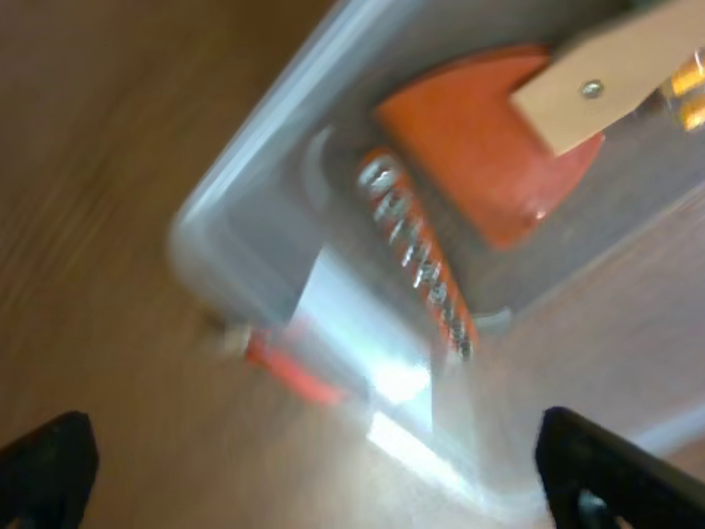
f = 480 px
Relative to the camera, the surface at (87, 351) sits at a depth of 0.319 meters.
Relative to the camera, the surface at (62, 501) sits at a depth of 0.080 meters.
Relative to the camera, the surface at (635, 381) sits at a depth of 0.294 meters.
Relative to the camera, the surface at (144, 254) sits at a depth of 0.284 meters.
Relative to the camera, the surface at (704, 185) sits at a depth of 0.244 meters.
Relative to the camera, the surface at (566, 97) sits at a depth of 0.202 meters.
